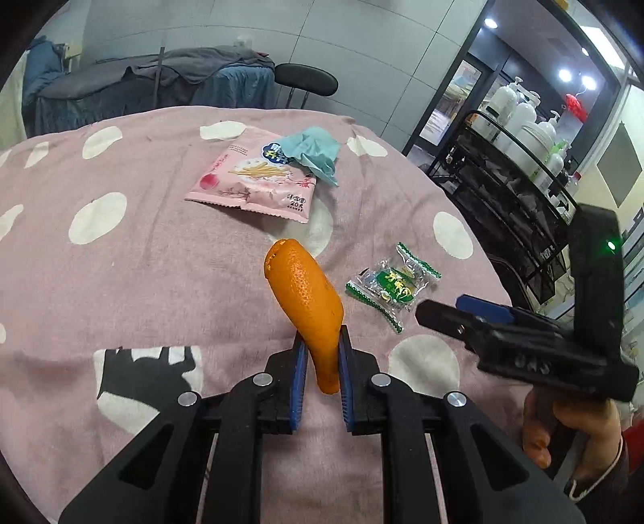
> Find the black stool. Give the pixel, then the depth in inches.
x=305, y=79, 35.0 inches
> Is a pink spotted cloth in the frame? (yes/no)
Yes
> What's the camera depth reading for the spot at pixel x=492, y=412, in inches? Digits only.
5.4
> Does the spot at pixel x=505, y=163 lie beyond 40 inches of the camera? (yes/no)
No
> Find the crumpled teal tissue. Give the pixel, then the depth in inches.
x=312, y=153, 8.9 inches
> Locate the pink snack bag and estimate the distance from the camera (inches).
x=253, y=181, 7.6 inches
